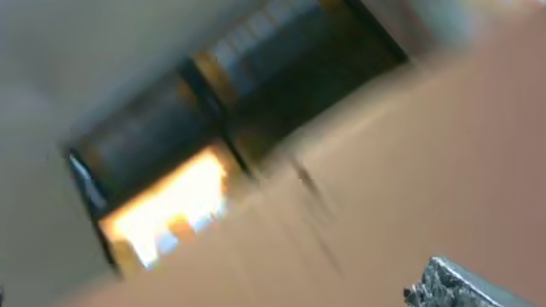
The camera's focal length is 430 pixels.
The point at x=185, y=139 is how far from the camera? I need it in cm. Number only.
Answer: 337.4
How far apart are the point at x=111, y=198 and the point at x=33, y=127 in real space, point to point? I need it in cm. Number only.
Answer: 86.3
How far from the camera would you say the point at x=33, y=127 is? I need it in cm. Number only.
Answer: 320.7
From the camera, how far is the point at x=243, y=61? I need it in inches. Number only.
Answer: 129.6
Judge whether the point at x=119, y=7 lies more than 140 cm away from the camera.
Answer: yes
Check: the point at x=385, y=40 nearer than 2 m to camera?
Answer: no
